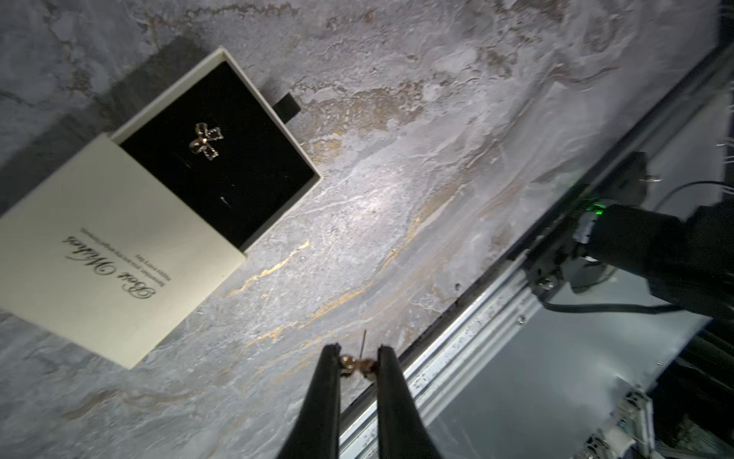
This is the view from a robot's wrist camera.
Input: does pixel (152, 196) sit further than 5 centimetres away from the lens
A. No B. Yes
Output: B
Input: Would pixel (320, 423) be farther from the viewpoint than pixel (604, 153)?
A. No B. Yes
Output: A
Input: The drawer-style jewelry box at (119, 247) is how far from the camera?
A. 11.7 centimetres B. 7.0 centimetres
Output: A
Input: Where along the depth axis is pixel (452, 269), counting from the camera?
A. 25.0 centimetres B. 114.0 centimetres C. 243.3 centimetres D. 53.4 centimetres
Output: A
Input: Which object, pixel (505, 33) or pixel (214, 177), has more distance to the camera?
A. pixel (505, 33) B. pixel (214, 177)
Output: A
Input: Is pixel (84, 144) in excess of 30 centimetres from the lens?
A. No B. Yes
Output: A
